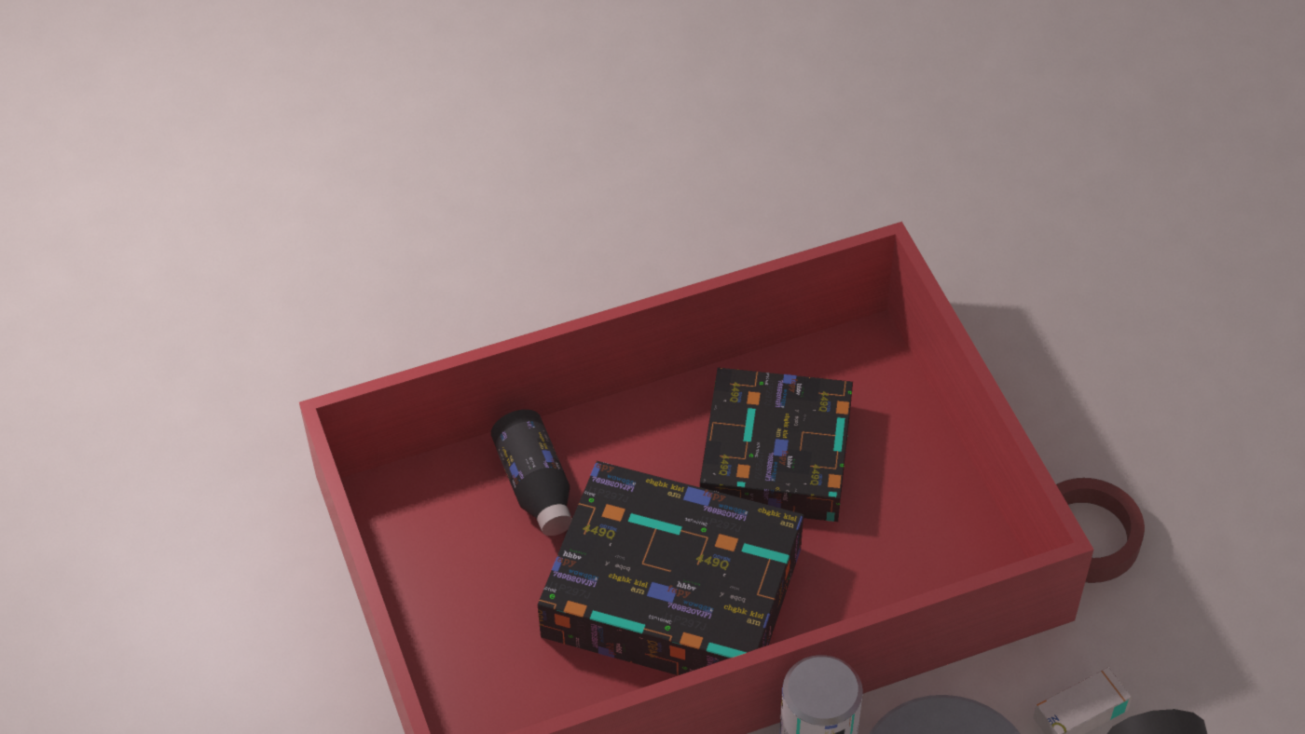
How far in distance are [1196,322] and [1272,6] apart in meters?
0.47

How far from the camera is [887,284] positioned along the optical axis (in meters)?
2.23

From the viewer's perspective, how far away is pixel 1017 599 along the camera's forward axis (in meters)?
1.97

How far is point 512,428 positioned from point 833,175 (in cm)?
48.5

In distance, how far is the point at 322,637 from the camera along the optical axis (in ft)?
6.71

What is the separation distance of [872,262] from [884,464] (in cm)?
19.9

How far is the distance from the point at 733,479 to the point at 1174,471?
16.68 inches

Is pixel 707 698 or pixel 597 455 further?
pixel 597 455

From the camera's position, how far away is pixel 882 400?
2.19m

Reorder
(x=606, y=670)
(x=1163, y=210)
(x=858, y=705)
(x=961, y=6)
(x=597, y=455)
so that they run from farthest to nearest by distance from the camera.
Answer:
(x=961, y=6) > (x=1163, y=210) > (x=597, y=455) > (x=606, y=670) > (x=858, y=705)

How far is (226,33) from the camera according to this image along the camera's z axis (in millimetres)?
2513

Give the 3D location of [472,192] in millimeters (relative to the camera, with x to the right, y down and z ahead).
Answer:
(-189, -183, 2366)

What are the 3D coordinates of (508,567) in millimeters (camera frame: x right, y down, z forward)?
(-133, 185, 2083)

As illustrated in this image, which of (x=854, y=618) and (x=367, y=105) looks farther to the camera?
(x=367, y=105)

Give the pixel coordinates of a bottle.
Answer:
(533, 468)

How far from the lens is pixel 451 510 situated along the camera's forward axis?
2122 millimetres

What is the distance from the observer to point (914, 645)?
1966mm

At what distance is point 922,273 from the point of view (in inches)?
84.13
